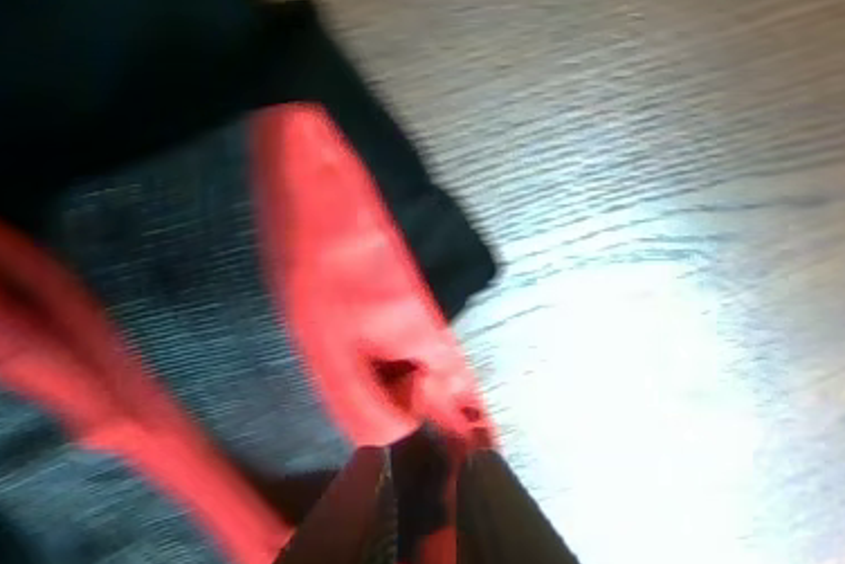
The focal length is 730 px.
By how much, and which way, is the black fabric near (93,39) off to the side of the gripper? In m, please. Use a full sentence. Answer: The side-to-side move that centers the gripper on the black fabric near (93,39) is 0.069 meters left.
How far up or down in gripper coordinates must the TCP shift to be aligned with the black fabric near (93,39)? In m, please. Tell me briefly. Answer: You'd move 0.042 meters up.
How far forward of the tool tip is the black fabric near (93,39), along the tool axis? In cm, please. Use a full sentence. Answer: Along the tool axis, the black fabric near (93,39) sits beyond the tool tip by 8.0 centimeters.
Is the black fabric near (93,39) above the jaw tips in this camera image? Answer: Yes.
